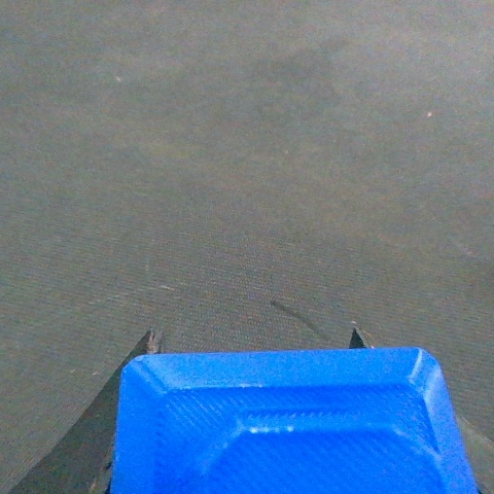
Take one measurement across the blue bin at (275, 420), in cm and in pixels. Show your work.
Physical size ≈ 5.0 cm
Edges: (117, 420), (454, 420)
Size in the image = 454 − 117 = 337 px
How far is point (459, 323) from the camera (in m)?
0.228
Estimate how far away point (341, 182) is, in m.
0.303
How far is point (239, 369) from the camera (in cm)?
6.4
